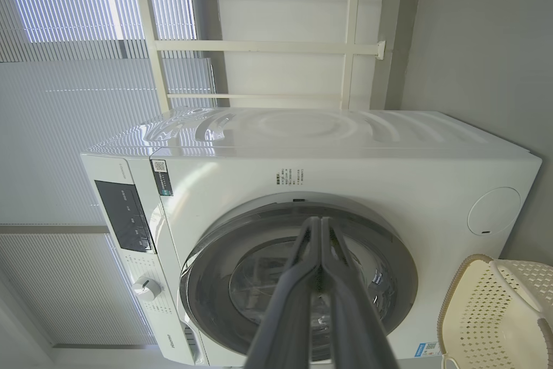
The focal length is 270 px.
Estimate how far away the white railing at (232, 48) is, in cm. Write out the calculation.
Actual size: about 88.1 cm
Edge pixels: (148, 50), (384, 45)
Apparent size = sqrt((384 - 148)^2 + (50 - 45)^2) = 236 px
Depth = focal length * actual size / apparent size = 270 * 88.1 / 236 = 100.8 cm
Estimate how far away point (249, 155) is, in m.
0.410
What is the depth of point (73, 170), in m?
1.127
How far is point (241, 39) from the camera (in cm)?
102.9
